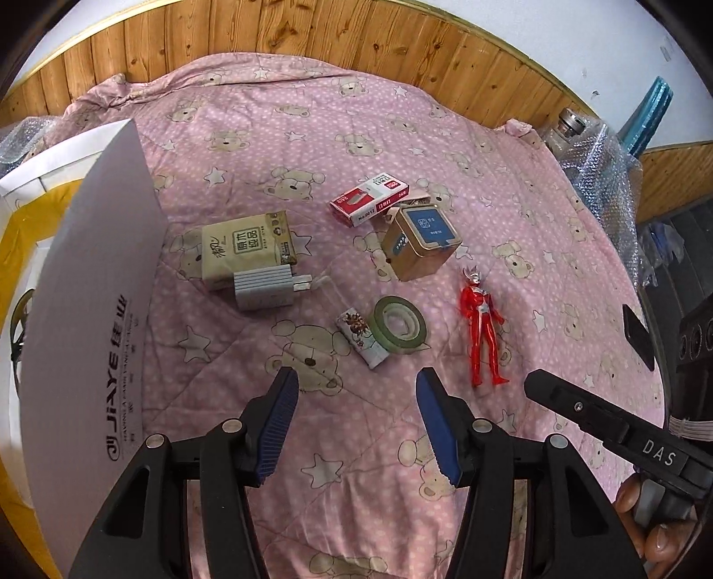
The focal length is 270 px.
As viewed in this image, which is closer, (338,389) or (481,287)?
(338,389)

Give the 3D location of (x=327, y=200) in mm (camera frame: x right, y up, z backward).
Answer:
(-30, 105, -267)

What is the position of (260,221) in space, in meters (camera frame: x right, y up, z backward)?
(-0.079, 0.066, -0.207)

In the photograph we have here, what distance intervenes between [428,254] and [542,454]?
0.578ft

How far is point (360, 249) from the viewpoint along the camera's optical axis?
0.814 feet

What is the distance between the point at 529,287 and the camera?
0.288 metres

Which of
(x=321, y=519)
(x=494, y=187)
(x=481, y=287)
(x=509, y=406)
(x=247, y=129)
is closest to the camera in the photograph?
(x=321, y=519)

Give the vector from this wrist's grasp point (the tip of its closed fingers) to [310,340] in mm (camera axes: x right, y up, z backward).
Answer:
(-34, 6, -71)

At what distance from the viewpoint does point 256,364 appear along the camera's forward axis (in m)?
0.183

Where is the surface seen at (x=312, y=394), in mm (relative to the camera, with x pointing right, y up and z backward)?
(-31, -65, -183)

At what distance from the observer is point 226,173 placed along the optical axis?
253 millimetres

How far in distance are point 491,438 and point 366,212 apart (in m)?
0.218

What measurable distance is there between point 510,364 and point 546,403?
0.119 m

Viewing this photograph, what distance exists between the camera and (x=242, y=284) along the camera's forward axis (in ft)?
0.591

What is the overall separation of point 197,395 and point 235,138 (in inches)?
12.13

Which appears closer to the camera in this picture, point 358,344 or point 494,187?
point 358,344

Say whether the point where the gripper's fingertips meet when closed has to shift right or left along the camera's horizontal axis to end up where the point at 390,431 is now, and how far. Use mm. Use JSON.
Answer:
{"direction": "right", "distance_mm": 25}

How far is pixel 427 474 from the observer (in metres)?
0.167

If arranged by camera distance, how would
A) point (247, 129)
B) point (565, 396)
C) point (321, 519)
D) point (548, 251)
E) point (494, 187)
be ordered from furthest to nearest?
point (494, 187)
point (548, 251)
point (247, 129)
point (321, 519)
point (565, 396)

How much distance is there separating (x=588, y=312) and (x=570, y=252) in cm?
11.4

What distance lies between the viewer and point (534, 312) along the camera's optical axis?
0.272 metres

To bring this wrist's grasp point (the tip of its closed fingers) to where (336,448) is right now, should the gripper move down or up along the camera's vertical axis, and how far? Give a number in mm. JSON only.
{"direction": "down", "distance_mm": 66}

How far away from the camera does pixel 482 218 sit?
12.69 inches

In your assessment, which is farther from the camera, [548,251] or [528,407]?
[548,251]

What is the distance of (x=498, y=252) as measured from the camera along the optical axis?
0.301 metres

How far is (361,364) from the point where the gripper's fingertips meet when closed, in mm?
73

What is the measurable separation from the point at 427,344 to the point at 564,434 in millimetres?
203
